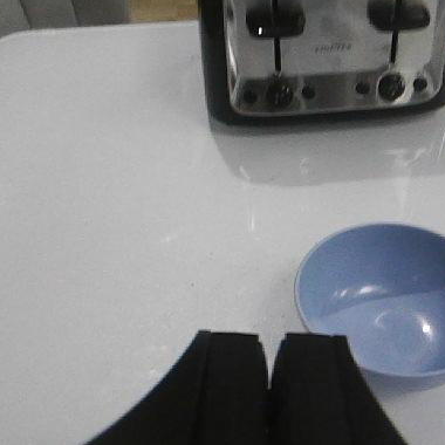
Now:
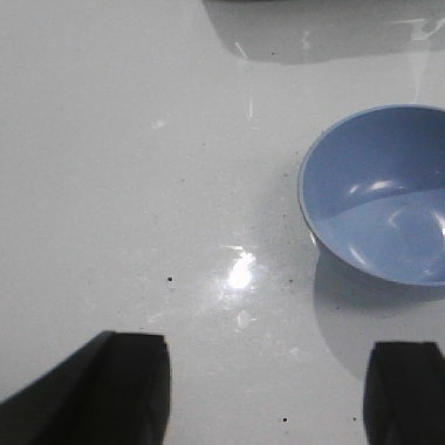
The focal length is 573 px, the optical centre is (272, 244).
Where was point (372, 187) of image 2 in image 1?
[360, 291]
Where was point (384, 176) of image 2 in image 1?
[370, 282]
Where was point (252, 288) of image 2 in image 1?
hidden
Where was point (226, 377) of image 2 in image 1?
out of view
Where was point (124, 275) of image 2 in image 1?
[137, 370]
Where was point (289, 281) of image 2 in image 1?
hidden
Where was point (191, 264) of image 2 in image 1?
hidden
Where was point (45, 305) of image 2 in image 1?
[64, 396]
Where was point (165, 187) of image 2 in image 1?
[177, 291]
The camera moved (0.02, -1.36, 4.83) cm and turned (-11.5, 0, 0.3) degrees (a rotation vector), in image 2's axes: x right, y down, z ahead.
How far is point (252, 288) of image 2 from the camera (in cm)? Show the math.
Same point in image 1: hidden, so can't triangulate
Depth ~ 36.4 cm
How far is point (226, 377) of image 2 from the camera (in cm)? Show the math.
Same point in image 1: out of view, so can't triangulate
Depth ~ 33.2 cm
